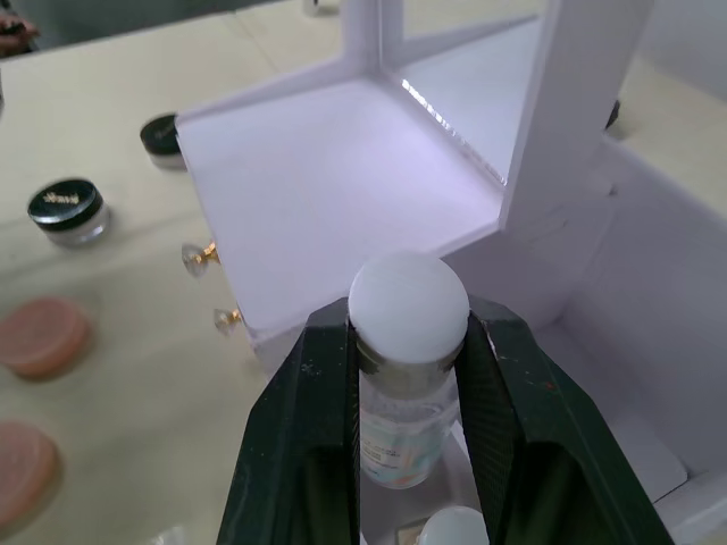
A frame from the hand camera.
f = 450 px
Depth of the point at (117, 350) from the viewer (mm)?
301

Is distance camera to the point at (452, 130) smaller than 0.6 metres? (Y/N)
Y.

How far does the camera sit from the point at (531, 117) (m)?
0.137

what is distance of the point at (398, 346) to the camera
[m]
0.078

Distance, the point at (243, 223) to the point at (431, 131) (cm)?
11.1

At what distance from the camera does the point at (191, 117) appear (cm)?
25.5

